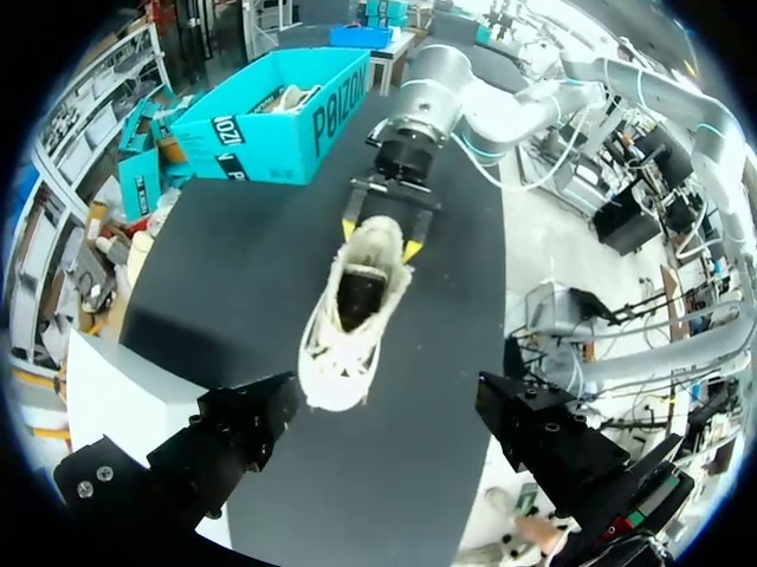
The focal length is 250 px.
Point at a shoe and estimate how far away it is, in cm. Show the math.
Location: (369, 278)
Opposite edges: (319, 300), (385, 325)
Apparent size = sqrt((385 - 319)**2 + (325 - 300)**2) = 71 px
Actual size ~ 7.6 cm
Distance from the camera = focal length * actual size / apparent size = 250 * 7.6 / 71 = 26.8 cm
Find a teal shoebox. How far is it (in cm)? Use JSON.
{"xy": [230, 141], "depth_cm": 29.5}
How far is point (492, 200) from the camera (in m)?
0.47
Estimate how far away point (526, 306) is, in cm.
102.8
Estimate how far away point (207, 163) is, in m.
0.34
